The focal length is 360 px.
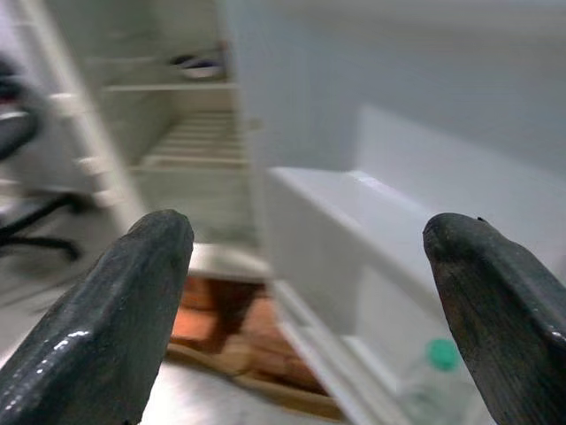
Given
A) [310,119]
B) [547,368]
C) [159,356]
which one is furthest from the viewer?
[310,119]

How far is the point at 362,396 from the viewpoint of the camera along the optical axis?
526 millimetres

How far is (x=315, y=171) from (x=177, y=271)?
362mm

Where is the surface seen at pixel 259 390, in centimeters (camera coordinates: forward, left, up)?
(84.9, 5.1, -43.6)

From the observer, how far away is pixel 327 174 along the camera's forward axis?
1.399 feet

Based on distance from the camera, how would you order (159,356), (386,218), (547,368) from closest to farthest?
1. (547,368)
2. (159,356)
3. (386,218)

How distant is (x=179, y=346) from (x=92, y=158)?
49.8 cm

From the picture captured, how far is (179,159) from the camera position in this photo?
2.579 feet

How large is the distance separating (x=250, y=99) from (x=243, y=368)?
0.70 m

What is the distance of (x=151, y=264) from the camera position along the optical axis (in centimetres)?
7.1

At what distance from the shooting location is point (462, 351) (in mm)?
83

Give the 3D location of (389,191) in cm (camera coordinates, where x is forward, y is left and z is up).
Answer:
(37.9, -11.7, 1.9)

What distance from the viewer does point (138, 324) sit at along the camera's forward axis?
0.220 feet

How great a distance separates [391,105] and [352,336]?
410mm

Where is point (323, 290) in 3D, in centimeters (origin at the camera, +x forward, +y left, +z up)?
(61.1, -7.3, -14.0)

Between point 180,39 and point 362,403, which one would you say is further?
point 180,39

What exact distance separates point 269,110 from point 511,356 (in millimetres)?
394

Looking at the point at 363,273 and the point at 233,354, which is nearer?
the point at 363,273

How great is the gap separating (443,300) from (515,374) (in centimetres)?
2.7

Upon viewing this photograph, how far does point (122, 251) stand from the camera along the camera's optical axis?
72mm

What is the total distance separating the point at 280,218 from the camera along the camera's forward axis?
20.28 inches

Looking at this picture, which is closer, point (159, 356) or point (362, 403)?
point (159, 356)

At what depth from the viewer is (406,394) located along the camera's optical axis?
448 mm
